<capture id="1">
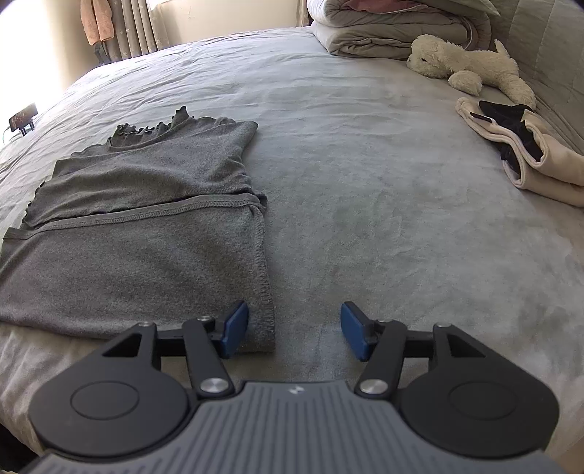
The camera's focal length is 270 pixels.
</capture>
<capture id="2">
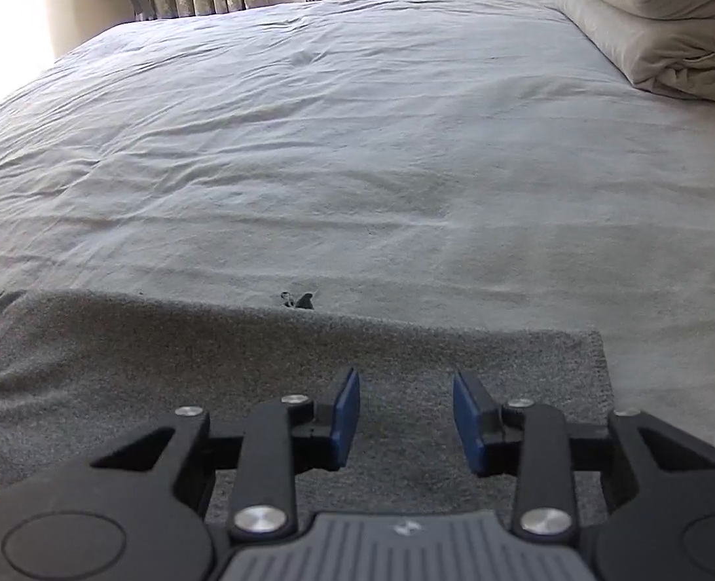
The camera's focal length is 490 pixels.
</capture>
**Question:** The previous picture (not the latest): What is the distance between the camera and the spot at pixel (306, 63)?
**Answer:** 51.6 centimeters

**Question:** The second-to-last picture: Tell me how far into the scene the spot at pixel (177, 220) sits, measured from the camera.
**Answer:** 20.3 centimeters

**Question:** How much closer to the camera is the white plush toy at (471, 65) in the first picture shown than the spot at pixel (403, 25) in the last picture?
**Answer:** 37.1 centimeters

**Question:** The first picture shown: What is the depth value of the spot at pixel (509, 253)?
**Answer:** 17.2 centimeters

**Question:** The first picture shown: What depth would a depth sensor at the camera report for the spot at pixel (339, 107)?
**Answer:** 34.9 centimeters

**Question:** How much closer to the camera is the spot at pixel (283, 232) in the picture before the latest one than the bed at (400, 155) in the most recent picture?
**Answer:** 16.7 centimeters

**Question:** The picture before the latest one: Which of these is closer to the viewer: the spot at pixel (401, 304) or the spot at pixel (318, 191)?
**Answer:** The spot at pixel (401, 304)

